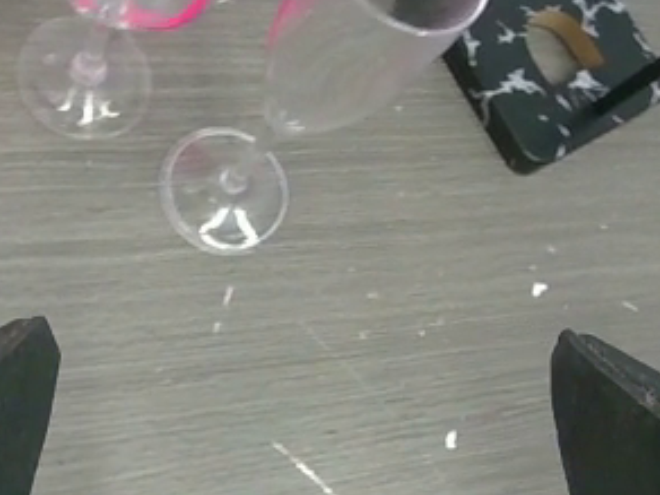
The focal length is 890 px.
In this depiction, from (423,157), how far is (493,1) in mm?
112

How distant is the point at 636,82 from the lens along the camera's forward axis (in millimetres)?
506

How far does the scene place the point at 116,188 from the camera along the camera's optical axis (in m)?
0.43

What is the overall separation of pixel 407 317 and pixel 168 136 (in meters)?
0.16

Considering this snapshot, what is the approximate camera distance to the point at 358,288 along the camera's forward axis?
46.6 cm

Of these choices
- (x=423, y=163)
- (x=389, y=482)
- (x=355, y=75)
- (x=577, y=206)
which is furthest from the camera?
(x=577, y=206)

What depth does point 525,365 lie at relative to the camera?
1.614 feet

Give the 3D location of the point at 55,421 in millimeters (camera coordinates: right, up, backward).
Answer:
(-122, -77, -390)

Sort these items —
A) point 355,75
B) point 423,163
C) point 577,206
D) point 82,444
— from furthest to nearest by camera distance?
point 577,206
point 423,163
point 82,444
point 355,75

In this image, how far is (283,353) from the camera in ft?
1.45

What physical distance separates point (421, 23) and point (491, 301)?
0.762ft

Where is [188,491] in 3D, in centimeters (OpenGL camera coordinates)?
(-6.5, -11.1, -40.3)

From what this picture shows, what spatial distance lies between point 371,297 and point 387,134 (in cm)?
9.7

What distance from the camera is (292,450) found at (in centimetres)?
42.8

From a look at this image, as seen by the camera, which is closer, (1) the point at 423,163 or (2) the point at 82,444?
(2) the point at 82,444

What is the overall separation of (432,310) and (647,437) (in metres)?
0.37

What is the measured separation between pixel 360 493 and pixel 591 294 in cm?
18.9

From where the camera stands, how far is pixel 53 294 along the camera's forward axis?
0.41 m

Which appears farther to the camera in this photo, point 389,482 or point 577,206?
point 577,206

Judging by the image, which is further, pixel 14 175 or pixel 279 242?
pixel 279 242

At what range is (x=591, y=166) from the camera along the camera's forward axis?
552 mm

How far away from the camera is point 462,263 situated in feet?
1.62

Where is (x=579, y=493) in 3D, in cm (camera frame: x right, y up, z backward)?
(3.8, -3.7, -13.5)
